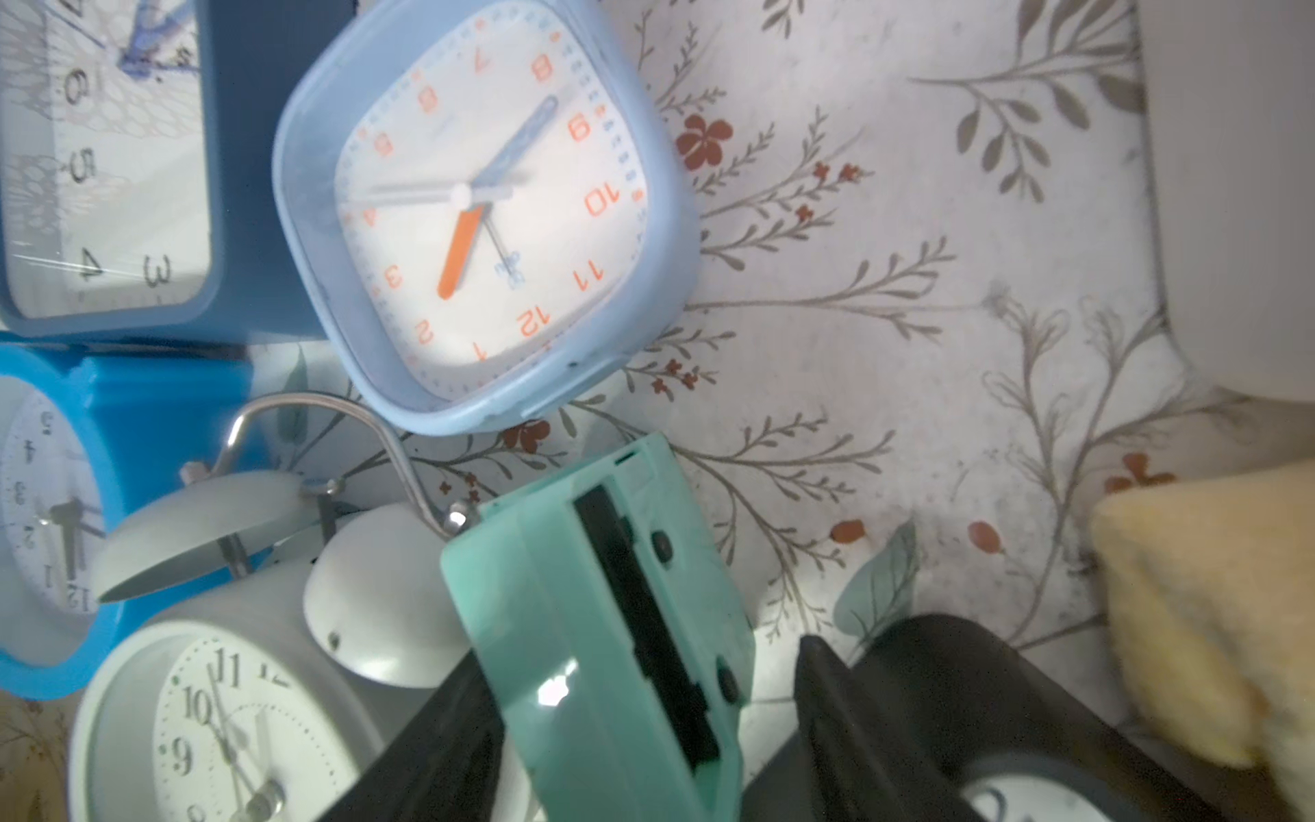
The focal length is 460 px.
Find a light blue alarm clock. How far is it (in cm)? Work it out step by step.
Pixel: (481, 190)
Opposite edges: (306, 286), (655, 112)
Apparent span = sqrt((655 - 306)**2 + (286 - 112)**2) = 390 px
Actual span ~ 9.0 cm
Distance = focal length * actual span / apparent span = 460 * 9.0 / 390 = 10.6 cm
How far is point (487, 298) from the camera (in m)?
0.112
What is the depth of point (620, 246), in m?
0.104
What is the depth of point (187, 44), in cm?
12.9
